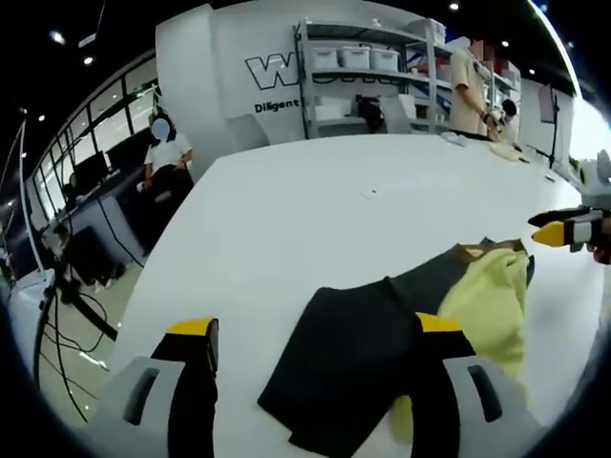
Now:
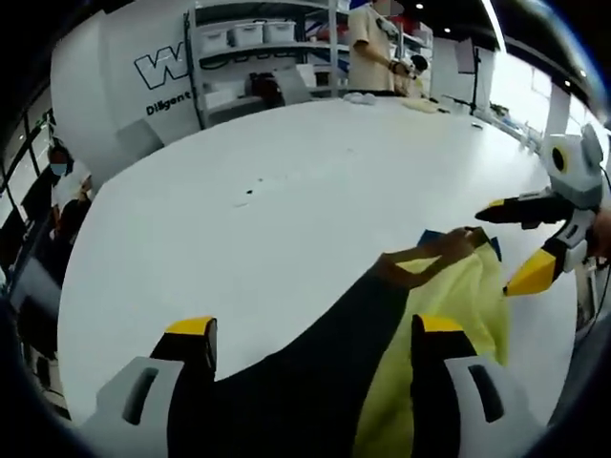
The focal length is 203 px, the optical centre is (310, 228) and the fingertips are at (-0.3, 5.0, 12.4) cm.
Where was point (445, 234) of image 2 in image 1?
[496, 243]
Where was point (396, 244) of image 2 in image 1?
[465, 241]
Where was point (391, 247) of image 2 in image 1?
[462, 242]
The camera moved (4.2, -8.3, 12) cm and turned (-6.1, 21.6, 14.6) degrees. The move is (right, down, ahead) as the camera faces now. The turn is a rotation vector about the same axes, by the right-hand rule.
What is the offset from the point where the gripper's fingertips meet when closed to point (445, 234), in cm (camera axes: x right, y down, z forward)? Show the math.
Match in image 1: (496, 243)
Lens distortion: too large to triangulate
Depth ≈ 19.8 cm
Right of the camera ≈ 15.6 cm
Down from the camera ≈ 0.6 cm
From the fingertips = (right, down, depth) - fingertips = (15.6, 0.6, 19.8) - (-0.3, 5.0, 12.4) = (15.9, -4.4, 7.4) cm
Between the fingers? no
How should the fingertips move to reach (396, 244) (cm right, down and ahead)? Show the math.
Match in image 1: (465, 241)
Lens distortion: too large to triangulate
Depth ≈ 21.2 cm
Right of the camera ≈ 9.6 cm
Down from the camera ≈ 1.8 cm
From the fingertips = (right, down, depth) - fingertips = (9.6, 1.8, 21.2) - (-0.3, 5.0, 12.4) = (9.9, -3.2, 8.8) cm
Between the fingers? no
